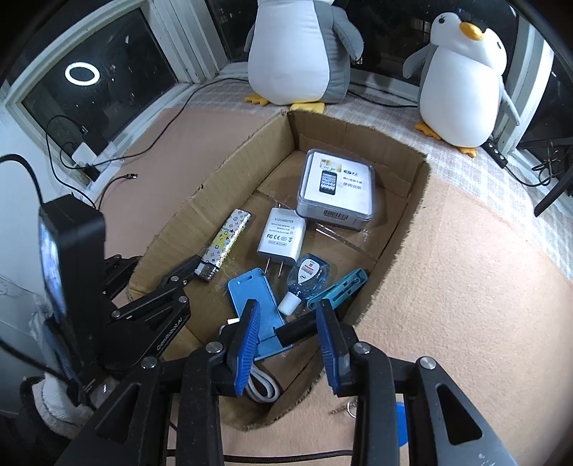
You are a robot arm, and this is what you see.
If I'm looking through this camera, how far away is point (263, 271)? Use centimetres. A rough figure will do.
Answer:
21
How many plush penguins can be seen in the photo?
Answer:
There are two plush penguins.
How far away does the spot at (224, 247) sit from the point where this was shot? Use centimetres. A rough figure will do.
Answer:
21
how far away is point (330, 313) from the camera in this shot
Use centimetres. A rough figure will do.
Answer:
10
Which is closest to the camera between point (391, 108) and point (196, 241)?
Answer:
point (196, 241)
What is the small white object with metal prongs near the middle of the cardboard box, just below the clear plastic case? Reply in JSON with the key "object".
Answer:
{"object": "power adapter"}
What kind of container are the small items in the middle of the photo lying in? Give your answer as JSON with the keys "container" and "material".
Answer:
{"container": "open box", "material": "cardboard"}
